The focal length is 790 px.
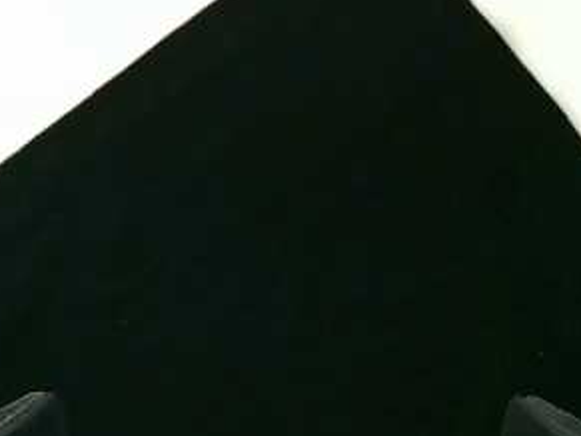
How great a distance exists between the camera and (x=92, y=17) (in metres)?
0.52

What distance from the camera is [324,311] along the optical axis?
0.42 metres

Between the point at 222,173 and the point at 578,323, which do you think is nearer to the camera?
the point at 578,323

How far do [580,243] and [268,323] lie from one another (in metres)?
0.17

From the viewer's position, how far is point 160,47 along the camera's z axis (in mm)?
494

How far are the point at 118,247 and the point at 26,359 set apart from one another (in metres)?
0.09

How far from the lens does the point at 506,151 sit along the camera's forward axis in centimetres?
42.5

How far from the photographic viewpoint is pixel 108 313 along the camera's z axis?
0.46m

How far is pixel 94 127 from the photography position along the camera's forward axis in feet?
1.61

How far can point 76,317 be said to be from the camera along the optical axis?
0.46 meters

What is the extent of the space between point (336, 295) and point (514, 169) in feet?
0.38

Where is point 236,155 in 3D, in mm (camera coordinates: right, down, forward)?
(-31, -36, 462)

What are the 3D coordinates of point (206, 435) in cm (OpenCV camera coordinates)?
(-4.6, 11.9, 42.3)

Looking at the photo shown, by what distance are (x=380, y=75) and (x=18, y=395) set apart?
281mm

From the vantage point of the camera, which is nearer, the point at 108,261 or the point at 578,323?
the point at 578,323

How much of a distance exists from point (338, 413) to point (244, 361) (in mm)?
60

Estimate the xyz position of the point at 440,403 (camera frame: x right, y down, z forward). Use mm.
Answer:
(77, 95, 398)

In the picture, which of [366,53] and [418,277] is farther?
[366,53]

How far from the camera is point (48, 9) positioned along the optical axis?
1.723 feet

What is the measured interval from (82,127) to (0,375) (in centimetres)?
15.9

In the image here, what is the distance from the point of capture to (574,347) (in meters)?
0.39
